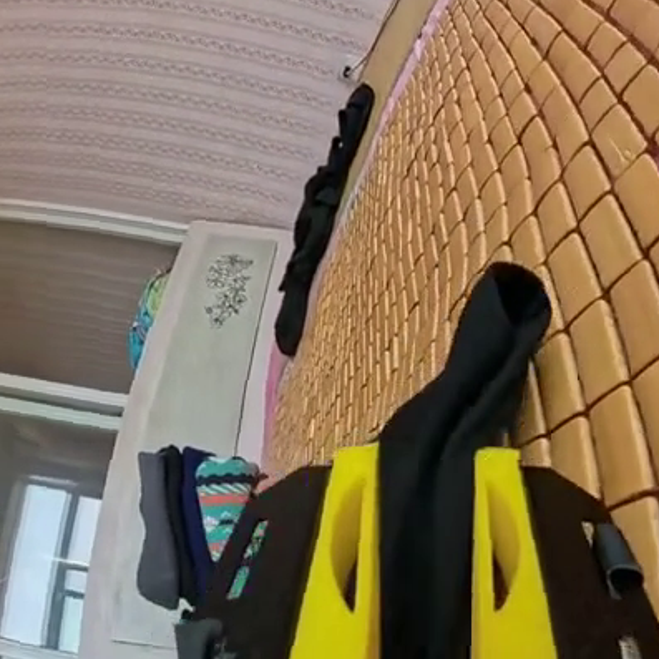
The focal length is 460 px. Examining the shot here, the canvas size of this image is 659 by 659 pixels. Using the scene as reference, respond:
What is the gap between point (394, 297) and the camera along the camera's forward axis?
1.565 feet

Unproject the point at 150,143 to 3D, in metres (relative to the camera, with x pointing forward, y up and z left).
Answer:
(1.972, 0.836, 0.795)

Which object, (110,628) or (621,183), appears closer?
(621,183)

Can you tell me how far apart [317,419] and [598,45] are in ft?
2.02

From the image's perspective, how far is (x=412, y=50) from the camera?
784 mm

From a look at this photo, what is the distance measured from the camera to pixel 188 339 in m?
1.84

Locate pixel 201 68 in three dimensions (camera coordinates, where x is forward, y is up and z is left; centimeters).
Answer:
(172.1, 103.4, 52.2)

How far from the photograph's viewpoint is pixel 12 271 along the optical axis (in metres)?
2.23

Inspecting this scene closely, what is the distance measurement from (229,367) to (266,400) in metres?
0.19

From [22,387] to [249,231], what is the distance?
47.25 inches

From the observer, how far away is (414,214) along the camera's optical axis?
0.47m

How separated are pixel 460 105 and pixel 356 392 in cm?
33.4

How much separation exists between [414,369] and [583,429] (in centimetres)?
21.8

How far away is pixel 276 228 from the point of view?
89.91 inches

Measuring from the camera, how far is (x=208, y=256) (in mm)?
2112

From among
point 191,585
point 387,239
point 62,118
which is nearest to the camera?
point 387,239

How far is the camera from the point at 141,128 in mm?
1913

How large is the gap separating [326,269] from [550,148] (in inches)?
33.29

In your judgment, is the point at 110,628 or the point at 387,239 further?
the point at 110,628

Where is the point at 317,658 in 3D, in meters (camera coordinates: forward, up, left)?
(0.058, -0.048, 0.004)

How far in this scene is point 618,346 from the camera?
149 mm

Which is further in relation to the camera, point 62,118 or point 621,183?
point 62,118

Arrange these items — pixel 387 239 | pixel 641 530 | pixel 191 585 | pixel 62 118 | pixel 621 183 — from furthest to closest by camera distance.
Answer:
1. pixel 62 118
2. pixel 191 585
3. pixel 387 239
4. pixel 621 183
5. pixel 641 530
